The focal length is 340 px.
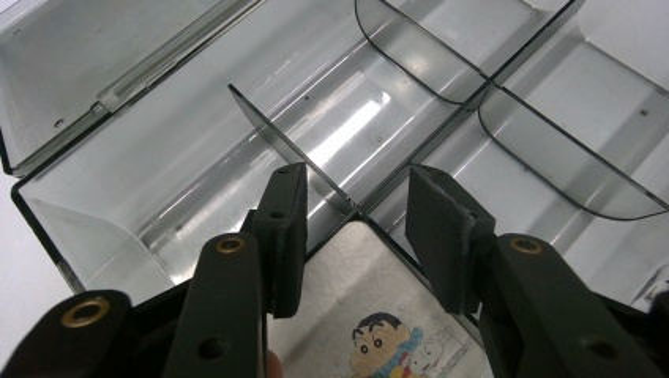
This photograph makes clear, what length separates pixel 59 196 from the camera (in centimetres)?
13.0

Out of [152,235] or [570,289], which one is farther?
[152,235]

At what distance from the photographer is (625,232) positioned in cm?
11.3

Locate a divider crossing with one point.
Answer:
(354, 207)

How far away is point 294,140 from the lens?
0.13 m

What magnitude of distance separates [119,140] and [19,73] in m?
0.06

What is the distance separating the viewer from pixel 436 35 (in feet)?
0.46

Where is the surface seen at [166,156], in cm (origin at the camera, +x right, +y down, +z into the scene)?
(-6.4, -1.2, 13.2)

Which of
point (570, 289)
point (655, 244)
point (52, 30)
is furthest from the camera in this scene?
point (52, 30)

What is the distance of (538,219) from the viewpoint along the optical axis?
116mm

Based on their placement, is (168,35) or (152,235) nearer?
(152,235)

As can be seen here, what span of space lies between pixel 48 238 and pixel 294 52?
107mm

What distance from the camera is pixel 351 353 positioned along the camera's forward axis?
0.291ft

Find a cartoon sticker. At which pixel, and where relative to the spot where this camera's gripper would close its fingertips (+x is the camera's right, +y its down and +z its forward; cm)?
[379,342], offset (0.2, 3.4, -2.2)

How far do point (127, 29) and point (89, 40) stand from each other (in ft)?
0.06

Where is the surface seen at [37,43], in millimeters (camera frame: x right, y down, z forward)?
(-135, -66, 155)

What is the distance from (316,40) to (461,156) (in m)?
0.08

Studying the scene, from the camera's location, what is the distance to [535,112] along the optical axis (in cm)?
11.1

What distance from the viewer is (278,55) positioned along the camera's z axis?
0.469 ft
